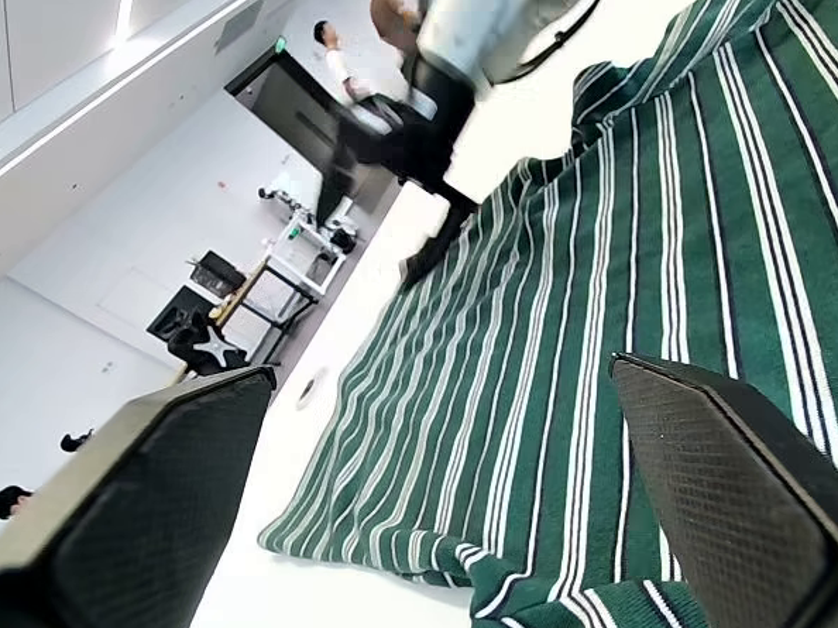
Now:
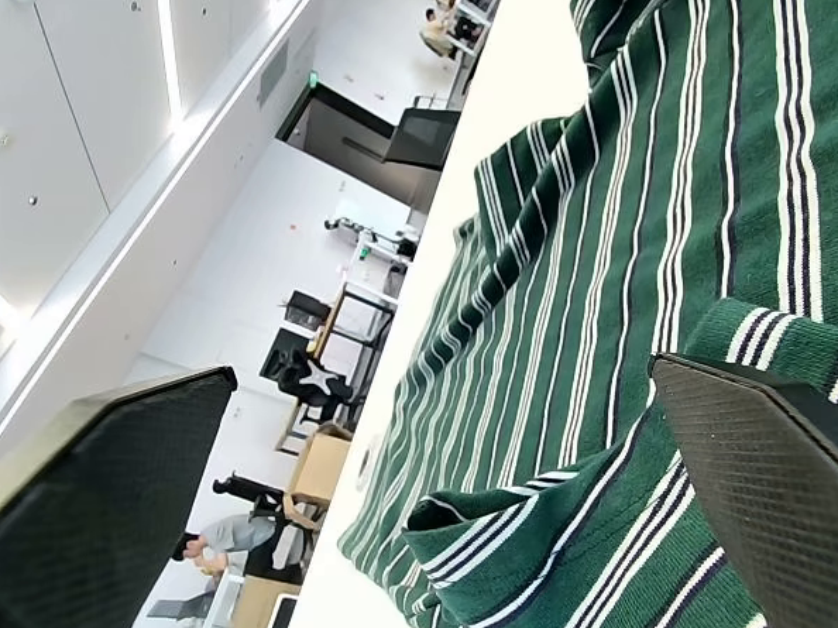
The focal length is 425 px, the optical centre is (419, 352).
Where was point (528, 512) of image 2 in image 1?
moved
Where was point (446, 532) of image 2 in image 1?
moved
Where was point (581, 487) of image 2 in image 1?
moved
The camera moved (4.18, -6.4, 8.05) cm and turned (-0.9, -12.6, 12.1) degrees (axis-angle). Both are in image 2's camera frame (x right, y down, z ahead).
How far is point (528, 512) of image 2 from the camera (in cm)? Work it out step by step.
Match in image 1: it moved, so can't triangulate
Estimated depth ≈ 14.5 cm
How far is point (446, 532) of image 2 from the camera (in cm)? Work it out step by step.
Match in image 1: it moved, so can't triangulate
Estimated depth ≈ 15.3 cm
